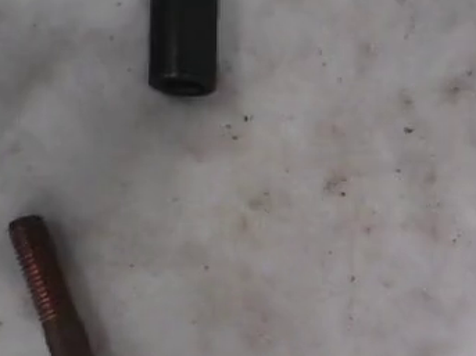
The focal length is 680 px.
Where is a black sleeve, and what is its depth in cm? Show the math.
Position in the image: (182, 22)
Opposite edges: (150, 24), (217, 25)
Apparent span = sqrt((217 - 150)^2 + (25 - 24)^2) = 67 px
Physical span ≈ 1.7 cm
Depth = focal length * physical span / apparent span = 680 * 1.7 / 67 = 17.3 cm
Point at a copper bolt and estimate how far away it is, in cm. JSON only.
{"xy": [61, 340], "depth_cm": 17.0}
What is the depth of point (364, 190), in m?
0.20
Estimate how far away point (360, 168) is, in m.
0.20
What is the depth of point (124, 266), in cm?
18.3
